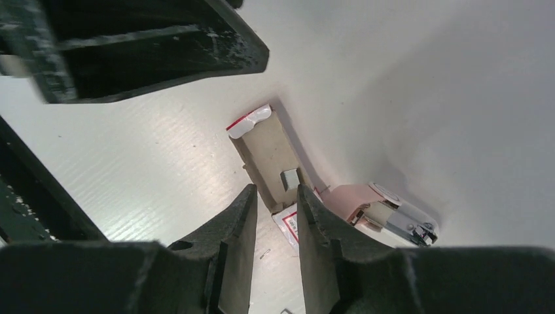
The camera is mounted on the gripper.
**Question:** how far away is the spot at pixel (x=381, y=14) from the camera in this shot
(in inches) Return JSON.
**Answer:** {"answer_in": 7.2}

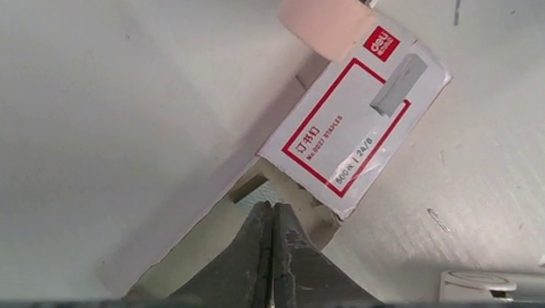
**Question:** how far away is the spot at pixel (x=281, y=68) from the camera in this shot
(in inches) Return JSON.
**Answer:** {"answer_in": 7.2}

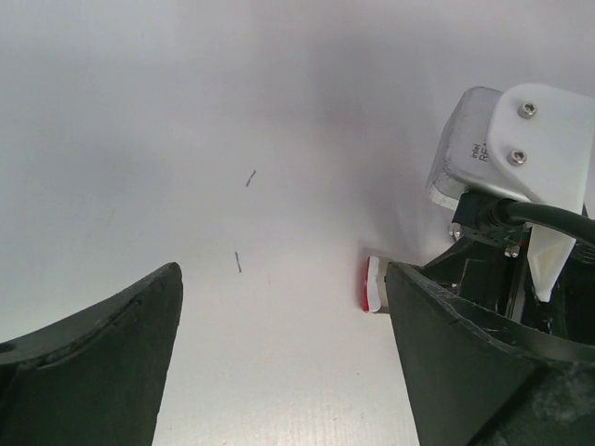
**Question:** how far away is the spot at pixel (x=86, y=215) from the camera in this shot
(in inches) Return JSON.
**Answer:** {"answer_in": 8.2}

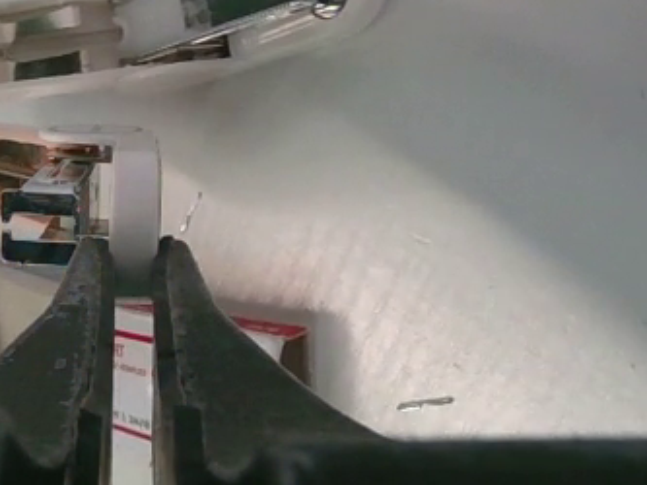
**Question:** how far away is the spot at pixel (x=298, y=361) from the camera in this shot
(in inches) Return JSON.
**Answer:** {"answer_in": 7.5}

